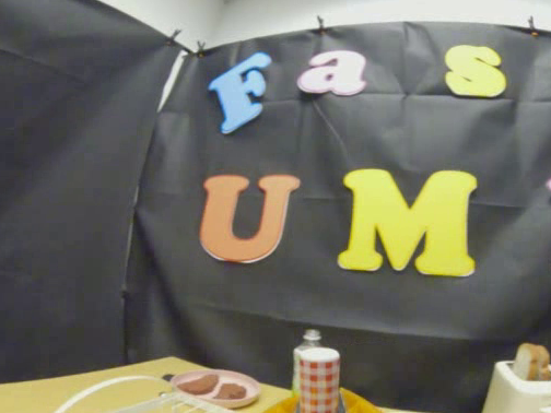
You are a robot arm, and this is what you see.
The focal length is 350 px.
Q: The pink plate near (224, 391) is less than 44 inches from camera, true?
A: yes
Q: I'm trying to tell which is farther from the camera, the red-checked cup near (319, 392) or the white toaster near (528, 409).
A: That's the white toaster.
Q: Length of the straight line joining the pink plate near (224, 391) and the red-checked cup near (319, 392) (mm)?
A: Straight line: 659 millimetres.
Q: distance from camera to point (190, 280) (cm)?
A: It's roughly 101.9 centimetres from the lens.
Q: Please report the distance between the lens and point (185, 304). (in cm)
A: Roughly 100.5 centimetres.
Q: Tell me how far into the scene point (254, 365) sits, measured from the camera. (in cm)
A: I'd say 86.4 centimetres.
